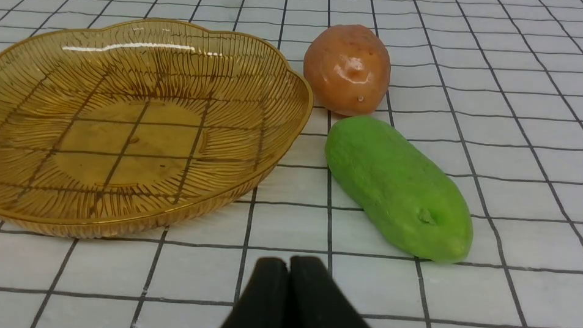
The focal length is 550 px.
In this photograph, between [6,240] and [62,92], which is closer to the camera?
[6,240]

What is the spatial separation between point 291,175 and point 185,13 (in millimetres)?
306

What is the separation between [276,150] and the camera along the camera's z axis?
14.17 inches

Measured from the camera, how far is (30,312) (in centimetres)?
27.5

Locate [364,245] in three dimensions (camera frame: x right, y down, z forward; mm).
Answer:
(42, 47, 321)

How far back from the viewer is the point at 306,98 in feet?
1.247

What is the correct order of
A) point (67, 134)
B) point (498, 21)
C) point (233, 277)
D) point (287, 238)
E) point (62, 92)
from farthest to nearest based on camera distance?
1. point (498, 21)
2. point (62, 92)
3. point (67, 134)
4. point (287, 238)
5. point (233, 277)

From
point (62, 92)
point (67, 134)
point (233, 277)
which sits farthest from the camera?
point (62, 92)

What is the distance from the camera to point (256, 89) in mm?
440

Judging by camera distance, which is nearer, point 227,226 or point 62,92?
point 227,226

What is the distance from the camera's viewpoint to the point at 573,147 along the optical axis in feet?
1.353

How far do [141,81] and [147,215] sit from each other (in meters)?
0.206

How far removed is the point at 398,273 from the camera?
30.5 centimetres

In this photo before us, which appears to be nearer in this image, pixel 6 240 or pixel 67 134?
pixel 6 240

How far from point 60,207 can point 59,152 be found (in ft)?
0.204

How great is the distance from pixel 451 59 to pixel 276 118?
0.682ft

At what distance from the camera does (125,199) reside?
342mm

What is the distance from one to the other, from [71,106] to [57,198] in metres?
0.113

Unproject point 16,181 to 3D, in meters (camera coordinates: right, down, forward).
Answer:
(-0.177, 0.011, 0.352)

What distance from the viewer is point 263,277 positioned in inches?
4.10

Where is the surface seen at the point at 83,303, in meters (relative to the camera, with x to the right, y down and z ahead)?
(-0.106, 0.071, 0.281)

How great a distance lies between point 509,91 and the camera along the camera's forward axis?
0.478m

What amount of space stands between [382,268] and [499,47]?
337 mm
